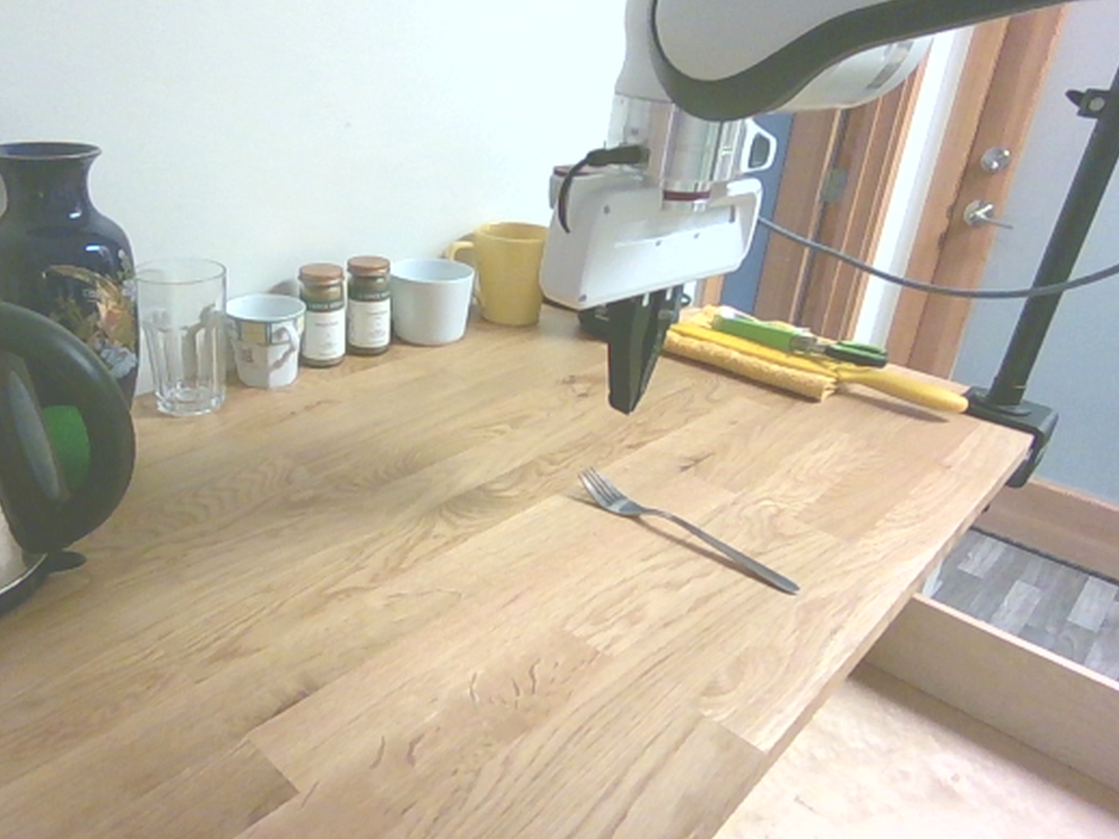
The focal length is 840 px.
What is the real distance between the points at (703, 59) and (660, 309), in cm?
23.2
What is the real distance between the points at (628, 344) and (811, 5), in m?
0.278
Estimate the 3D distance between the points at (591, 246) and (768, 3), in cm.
17.5
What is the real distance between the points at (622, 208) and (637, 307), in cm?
8.9
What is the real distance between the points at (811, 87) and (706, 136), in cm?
11.0
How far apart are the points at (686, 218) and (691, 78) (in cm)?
17.8
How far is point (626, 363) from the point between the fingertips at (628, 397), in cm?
3.6
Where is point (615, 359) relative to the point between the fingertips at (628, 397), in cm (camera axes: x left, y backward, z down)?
1.4, 1.7, -2.9
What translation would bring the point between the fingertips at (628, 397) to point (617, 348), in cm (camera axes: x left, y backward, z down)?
1.3, 2.4, -3.7
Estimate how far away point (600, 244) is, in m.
0.524
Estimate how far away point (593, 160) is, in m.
0.511
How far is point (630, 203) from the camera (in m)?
0.529
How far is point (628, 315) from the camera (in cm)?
60.0
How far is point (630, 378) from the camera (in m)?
0.623
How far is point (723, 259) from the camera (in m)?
0.626
